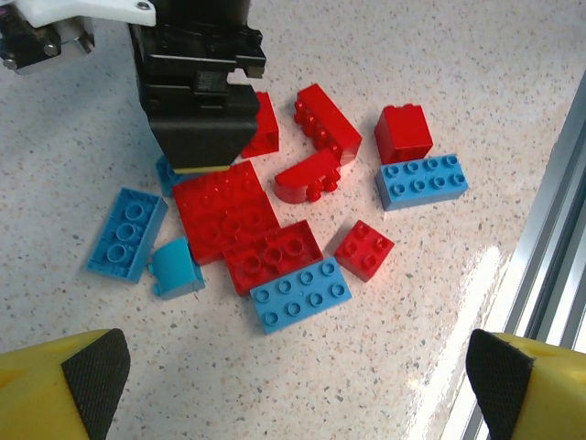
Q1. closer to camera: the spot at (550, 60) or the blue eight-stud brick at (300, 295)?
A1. Closer: the blue eight-stud brick at (300, 295)

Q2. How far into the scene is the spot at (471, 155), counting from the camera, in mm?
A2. 306 mm or so.

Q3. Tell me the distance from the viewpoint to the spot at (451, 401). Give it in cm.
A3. Its depth is about 23.7 cm.

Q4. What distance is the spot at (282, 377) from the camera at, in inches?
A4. It's 9.5 in away.

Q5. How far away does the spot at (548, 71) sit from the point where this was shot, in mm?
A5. That's 340 mm.

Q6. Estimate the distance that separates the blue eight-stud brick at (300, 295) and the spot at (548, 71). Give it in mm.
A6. Roughly 324 mm.

